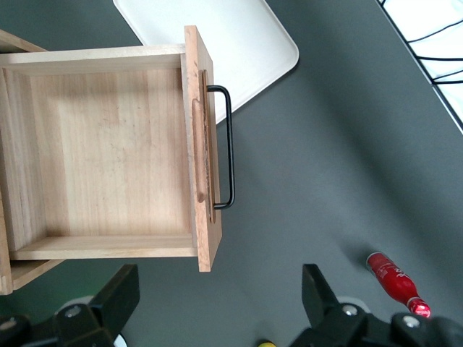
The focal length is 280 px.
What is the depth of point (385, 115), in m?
0.609
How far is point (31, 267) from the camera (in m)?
0.408
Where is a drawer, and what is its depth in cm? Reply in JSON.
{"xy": [109, 152], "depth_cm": 45.3}
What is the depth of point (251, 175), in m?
0.648
